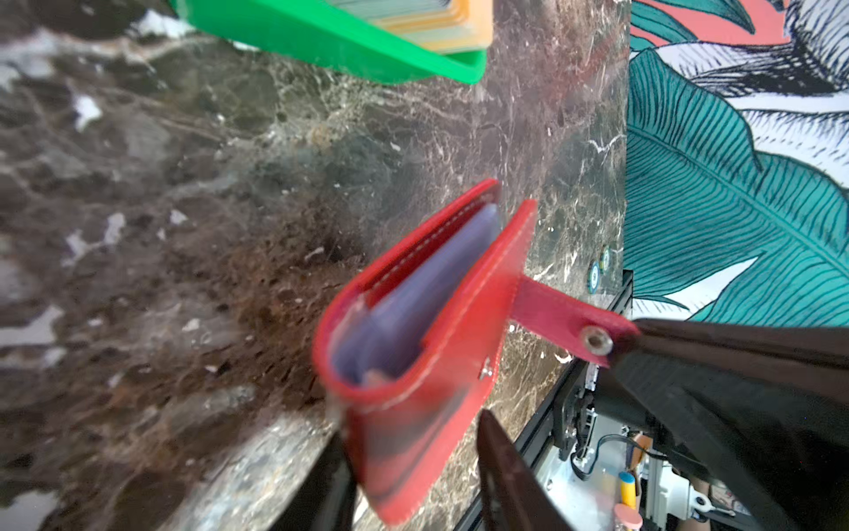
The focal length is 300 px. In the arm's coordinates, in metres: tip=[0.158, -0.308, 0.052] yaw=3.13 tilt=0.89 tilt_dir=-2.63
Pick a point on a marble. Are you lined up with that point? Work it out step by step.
Marble: at (213, 174)
Going straight down, the gripper lands at: (341, 385)
Offset right in the picture ≈ -0.041 m
Offset up in the picture ≈ 0.074 m
Picture right, in the arm's axes = (cos(yaw), sin(yaw)) = (cos(3.13), sin(3.13)) = (-1.000, 0.012)
Picture up, in the arm's axes = (-sin(yaw), cos(yaw)) = (-0.012, -1.000)
Move = offset right × picture right + offset up × picture up = -0.041 × (-1.000, 0.012) + 0.074 × (-0.012, -1.000) = (0.040, -0.074) m
Goal = tip + move = (0.158, -0.308) + (0.040, -0.074) = (0.198, -0.382) m
Distance to move = √(0.040² + (-0.074)²) = 0.084 m
Lined up (within 0.02 m)? 0.084 ≥ 0.02, so no
